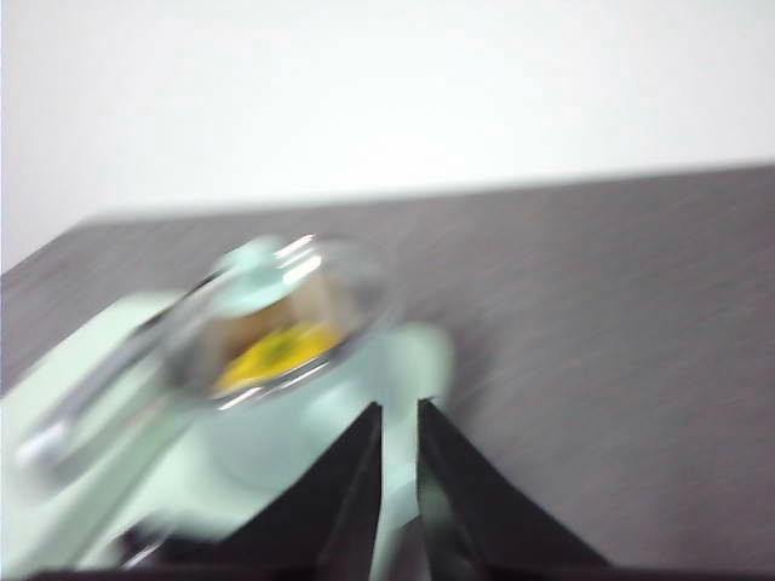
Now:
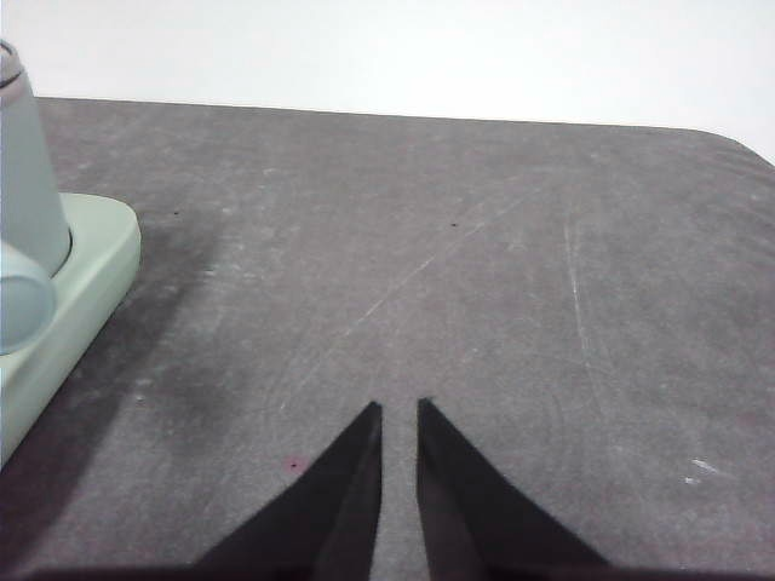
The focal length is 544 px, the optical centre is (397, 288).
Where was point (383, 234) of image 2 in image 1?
[645, 328]
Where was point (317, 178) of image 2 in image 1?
[575, 264]
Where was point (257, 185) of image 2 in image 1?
[522, 277]
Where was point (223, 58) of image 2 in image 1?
[480, 149]
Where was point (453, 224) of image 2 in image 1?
[719, 313]
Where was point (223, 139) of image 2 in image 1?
[486, 227]
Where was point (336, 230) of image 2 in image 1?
[599, 325]
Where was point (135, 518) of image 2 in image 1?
out of view
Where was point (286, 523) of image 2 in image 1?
on the gripper
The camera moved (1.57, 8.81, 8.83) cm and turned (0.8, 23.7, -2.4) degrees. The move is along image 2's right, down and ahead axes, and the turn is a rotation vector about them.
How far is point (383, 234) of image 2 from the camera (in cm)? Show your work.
Match in image 1: (645, 328)
Lens distortion: small
Without the rotation = (645, 328) rotated by (-0.8, -23.7, 2.4) degrees = (403, 337)
Disparity in y = 337 - 234 = 103 px
Pixels from centre = 337 - 288 = 49 px
Depth = (focal length * move down - pixels from centre * move ahead) / disparity = (544 * 8.81 - 49 * 8.83) / 103 = (4792.64 - 432.67) / 103 = 4359.97 / 103 = 42.3 cm
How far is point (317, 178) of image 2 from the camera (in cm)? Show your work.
Match in image 1: (575, 264)
Lens distortion: small
Without the rotation = (575, 264) rotated by (-0.8, -23.7, 2.4) degrees = (345, 275)
Disparity in y = 275 - 178 = 97 px
Pixels from centre = 275 - 288 = -13 px
Depth = (focal length * move down - pixels from centre * move ahead) / disparity = (544 * 8.81 - (-13) * 8.83) / 97 = (4792.64 - (-114.79)) / 97 = 4907.43 / 97 = 50.6 cm
